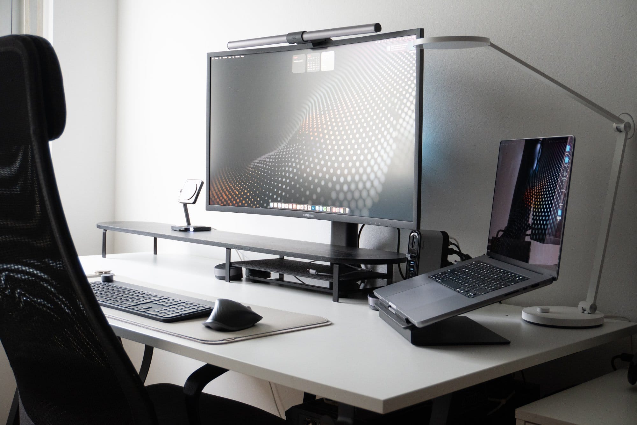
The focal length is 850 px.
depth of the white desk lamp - 1.6 m.
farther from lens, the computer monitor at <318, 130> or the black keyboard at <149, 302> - The computer monitor.
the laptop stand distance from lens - 1.5 m.
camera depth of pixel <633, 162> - 1.7 m.
